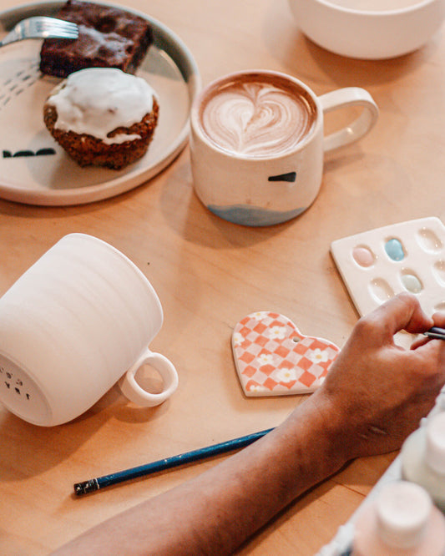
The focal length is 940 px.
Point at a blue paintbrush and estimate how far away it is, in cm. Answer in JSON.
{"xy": [166, 463], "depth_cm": 56.1}
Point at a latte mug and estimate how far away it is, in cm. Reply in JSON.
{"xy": [267, 144], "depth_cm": 64.6}
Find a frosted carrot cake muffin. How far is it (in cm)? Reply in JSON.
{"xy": [103, 117], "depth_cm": 66.9}
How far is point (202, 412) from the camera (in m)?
0.59
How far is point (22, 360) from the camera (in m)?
0.53
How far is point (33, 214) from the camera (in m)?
0.69
